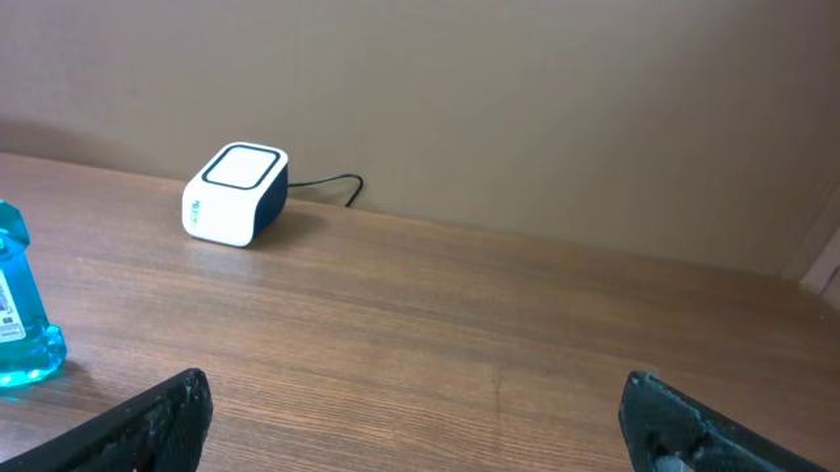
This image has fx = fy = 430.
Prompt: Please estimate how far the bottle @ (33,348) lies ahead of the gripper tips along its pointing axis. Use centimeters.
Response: about 15.4 centimeters

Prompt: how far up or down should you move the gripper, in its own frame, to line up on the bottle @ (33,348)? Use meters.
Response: down 0.118 meters

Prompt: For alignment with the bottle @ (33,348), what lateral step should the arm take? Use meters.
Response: left 0.260 meters

